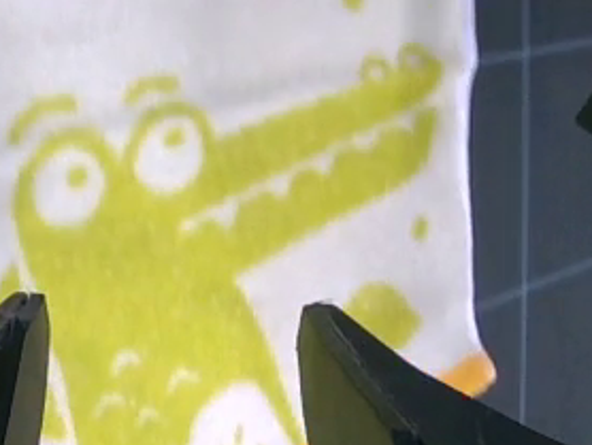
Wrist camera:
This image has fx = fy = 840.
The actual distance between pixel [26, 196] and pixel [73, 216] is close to 0.6 in.
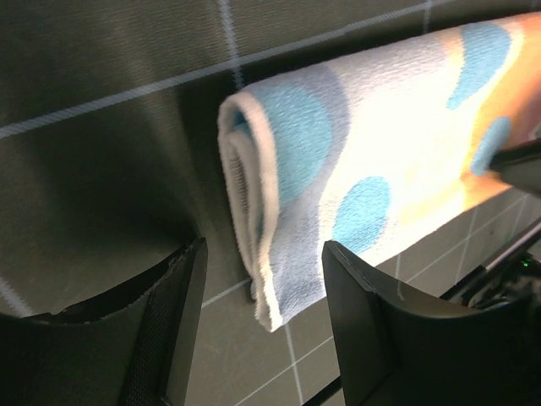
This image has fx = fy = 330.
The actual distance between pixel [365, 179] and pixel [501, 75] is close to 3.9 in.
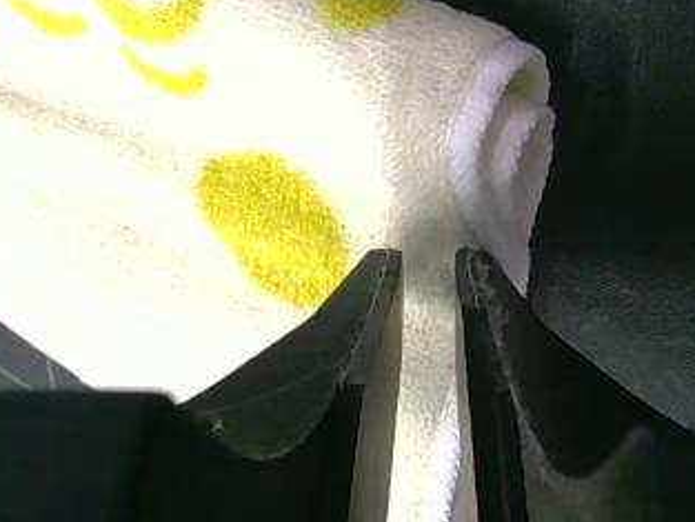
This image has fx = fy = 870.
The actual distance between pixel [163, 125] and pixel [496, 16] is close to 2.9 in.
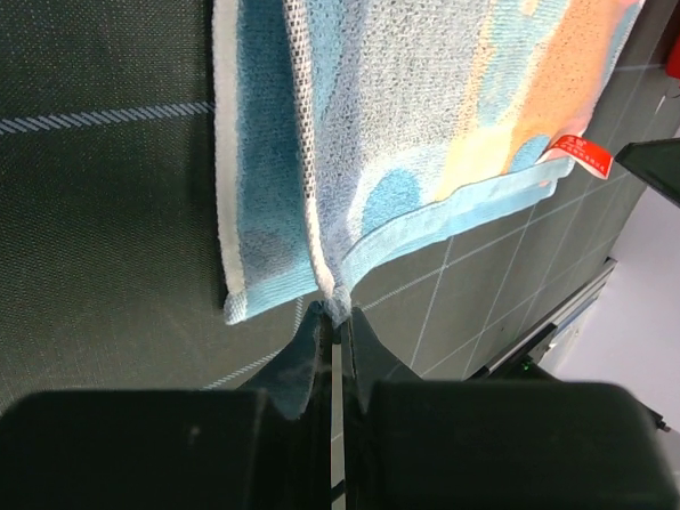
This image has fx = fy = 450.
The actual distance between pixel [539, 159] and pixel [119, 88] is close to 8.9 in.
